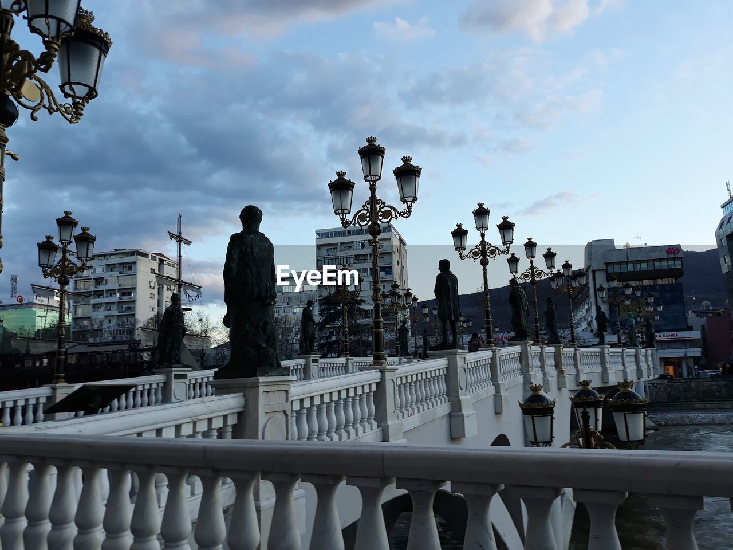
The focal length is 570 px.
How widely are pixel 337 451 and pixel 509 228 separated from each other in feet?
53.7

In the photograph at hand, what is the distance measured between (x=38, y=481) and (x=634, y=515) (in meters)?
22.4

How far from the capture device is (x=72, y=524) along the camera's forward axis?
9.51 ft

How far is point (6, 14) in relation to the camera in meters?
4.38

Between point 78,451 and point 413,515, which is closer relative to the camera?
point 413,515

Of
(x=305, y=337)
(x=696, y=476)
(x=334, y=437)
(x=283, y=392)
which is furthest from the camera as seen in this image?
(x=305, y=337)

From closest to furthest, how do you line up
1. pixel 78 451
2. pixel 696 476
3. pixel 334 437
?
pixel 696 476, pixel 78 451, pixel 334 437

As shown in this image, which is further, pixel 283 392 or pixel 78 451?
pixel 283 392

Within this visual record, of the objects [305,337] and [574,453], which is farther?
[305,337]

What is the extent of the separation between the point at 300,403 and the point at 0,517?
305 centimetres

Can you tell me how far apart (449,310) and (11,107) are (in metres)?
8.75

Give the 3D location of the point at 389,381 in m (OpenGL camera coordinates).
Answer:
(0.33, -1.54, -8.27)

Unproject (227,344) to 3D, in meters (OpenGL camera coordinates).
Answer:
(-15.45, -7.64, -63.19)

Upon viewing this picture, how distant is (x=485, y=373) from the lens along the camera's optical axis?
47.0 feet

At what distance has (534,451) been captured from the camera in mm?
2025

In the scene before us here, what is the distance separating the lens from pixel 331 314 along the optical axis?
6359 centimetres

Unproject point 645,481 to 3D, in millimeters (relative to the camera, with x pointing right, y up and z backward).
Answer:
(896, -664, -1834)

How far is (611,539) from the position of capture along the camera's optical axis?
1958mm

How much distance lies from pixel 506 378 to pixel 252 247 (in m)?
11.7

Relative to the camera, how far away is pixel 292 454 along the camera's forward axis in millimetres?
2396

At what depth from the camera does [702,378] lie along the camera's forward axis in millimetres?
52219

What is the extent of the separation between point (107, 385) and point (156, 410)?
0.82m

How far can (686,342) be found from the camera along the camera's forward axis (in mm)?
73375
